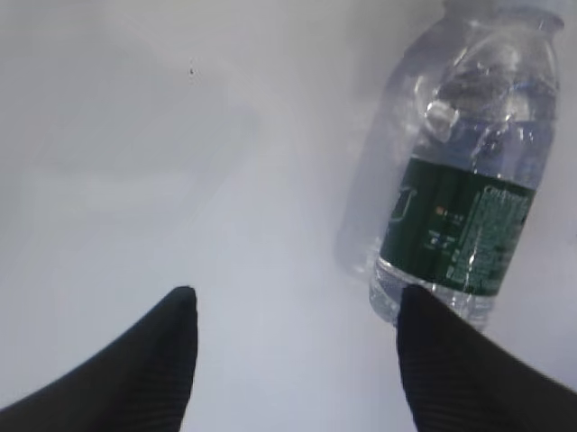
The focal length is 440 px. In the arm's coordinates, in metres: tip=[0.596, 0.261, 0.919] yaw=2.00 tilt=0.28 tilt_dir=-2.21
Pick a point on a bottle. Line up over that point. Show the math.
Bottle: pixel (478, 161)
Where the gripper would land: (327, 225)
Offset right in the picture ≈ 0.067 m
Offset up in the picture ≈ 0.040 m
Picture right, in the arm's axes = (cos(yaw), sin(yaw)) = (cos(2.00), sin(2.00)) = (-0.416, 0.909)
Picture up, in the arm's axes = (-sin(yaw), cos(yaw)) = (-0.909, -0.416)
Move = offset right * picture right + offset up * picture up = 0.067 * (-0.416, 0.909) + 0.040 * (-0.909, -0.416) = (-0.064, 0.044) m
Target = tip + move = (0.596, 0.261) + (-0.064, 0.044) = (0.532, 0.305) m
Distance to move = sqrt((-0.064)^2 + 0.044^2) = 0.078 m
Already lined up (within 0.02 m)? 0.078 >= 0.02, so no
